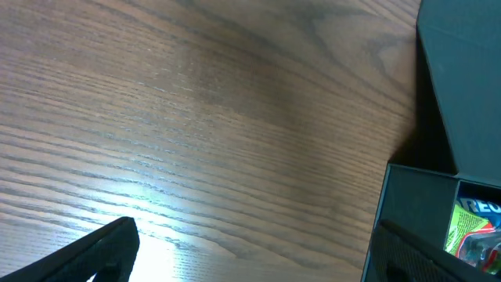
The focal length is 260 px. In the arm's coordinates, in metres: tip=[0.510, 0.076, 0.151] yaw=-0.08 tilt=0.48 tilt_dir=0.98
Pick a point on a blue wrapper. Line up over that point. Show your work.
Blue wrapper: pixel (486, 208)
Spot straight below the gripper: (211, 169)
Error right in the picture ≈ 0.298 m
Error up in the picture ≈ -0.046 m
Picture right, in the arm's axes = (cos(yaw), sin(yaw)) = (cos(-0.08), sin(-0.08)) = (0.997, -0.080)
Picture up, in the arm's axes = (-sin(yaw), cos(yaw)) = (0.080, 0.997)
Move = error right × picture right + error up × picture up = 0.298 × (0.997, -0.080) + (-0.046) × (0.080, 0.997) = (0.293, -0.070) m
Target = tip + move = (0.510, 0.076) + (0.293, -0.070) = (0.803, 0.006) m
Length of the move = √(0.293² + (-0.070)²) = 0.301 m
Lined up before the move (within 0.02 m)? 0.301 ≥ 0.02, so no
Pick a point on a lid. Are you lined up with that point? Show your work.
Lid: pixel (458, 23)
Spot straight below the gripper: (211, 169)
Error right in the picture ≈ 0.290 m
Error up in the picture ≈ 0.169 m
Picture right, in the arm's axes = (cos(yaw), sin(yaw)) = (cos(-0.08), sin(-0.08)) = (0.997, -0.080)
Picture up, in the arm's axes = (-sin(yaw), cos(yaw)) = (0.080, 0.997)
Move = error right × picture right + error up × picture up = 0.290 × (0.997, -0.080) + 0.169 × (0.080, 0.997) = (0.303, 0.145) m
Target = tip + move = (0.510, 0.076) + (0.303, 0.145) = (0.813, 0.221) m
Length of the move = √(0.303² + 0.145²) = 0.336 m
Lined up (within 0.02 m)? 0.336 ≥ 0.02, so no
